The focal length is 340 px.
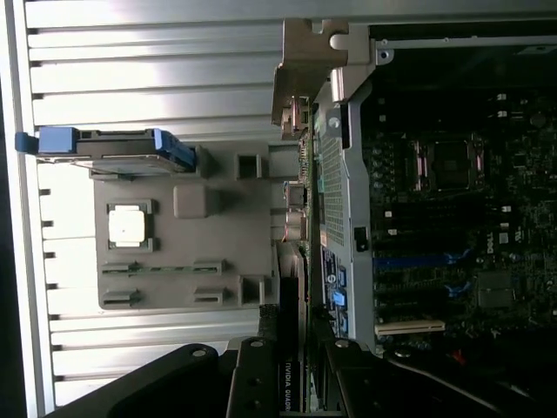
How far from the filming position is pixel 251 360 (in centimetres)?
9.5

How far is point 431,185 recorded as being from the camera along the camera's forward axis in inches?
16.54

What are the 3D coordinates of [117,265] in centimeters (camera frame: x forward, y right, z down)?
(40.5, -19.0, 6.2)

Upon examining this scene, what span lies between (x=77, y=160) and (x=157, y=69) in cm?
20.2

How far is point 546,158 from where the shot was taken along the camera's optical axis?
16.89 inches

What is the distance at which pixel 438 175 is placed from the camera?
1.379 feet

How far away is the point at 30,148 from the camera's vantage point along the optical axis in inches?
10.61

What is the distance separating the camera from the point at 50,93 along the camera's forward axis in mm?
431

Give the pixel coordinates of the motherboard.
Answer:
(452, 218)

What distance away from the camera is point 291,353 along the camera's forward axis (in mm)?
135

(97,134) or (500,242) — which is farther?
(500,242)

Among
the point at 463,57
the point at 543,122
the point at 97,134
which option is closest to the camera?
the point at 97,134

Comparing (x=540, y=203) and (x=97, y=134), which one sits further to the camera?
(x=540, y=203)

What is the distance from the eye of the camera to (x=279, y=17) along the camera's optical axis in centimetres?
43.2

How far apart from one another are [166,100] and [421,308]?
0.415m

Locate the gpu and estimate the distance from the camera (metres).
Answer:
[292, 306], 0.139 metres

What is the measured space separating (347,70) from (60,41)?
38.2 centimetres

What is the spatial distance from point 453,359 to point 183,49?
19.68 inches

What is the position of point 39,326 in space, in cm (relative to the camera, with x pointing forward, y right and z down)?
(43.7, -30.7, 14.7)
